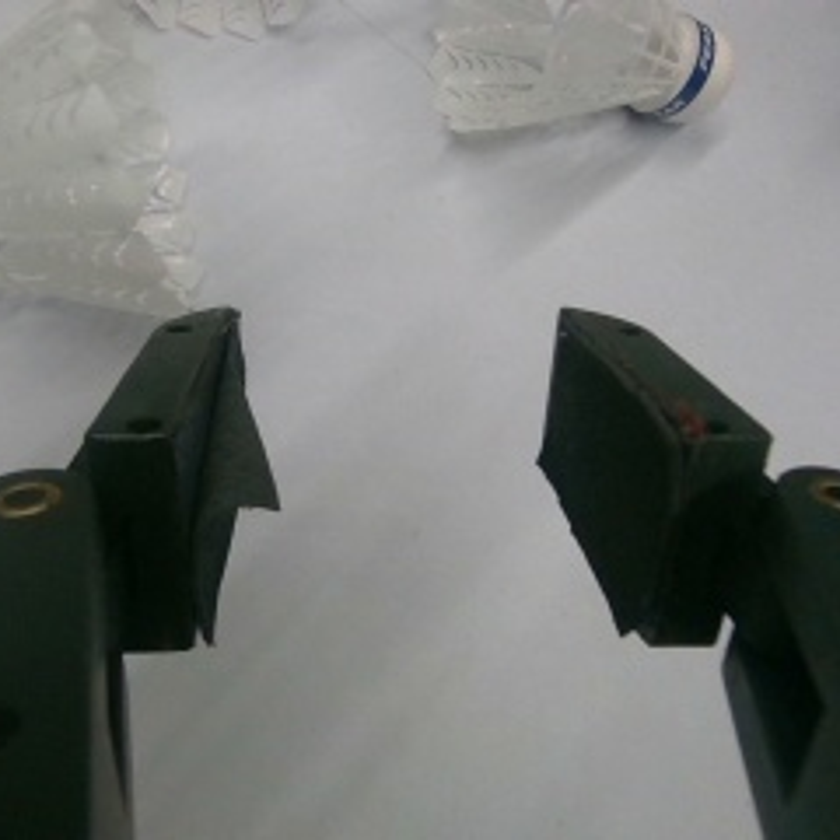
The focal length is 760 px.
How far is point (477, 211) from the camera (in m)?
0.20
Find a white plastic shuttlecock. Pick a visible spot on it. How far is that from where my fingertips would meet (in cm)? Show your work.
Where the fingertips would meet: pixel (391, 388), depth ≈ 10.8 cm
White plastic shuttlecock: pixel (530, 64), depth ≈ 21.9 cm
Forward = object depth - fingertip depth = 21.9 - 10.8 = 11.1 cm
Right of the fingertips ≈ 4.5 cm
Down from the fingertips ≈ -9.9 cm
Straight-line distance = √(forward² + right² + down²) = √(11.1² + 4.5² + (-9.9)²) = 15.5 cm
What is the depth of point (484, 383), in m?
0.18
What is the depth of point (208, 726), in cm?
14.0
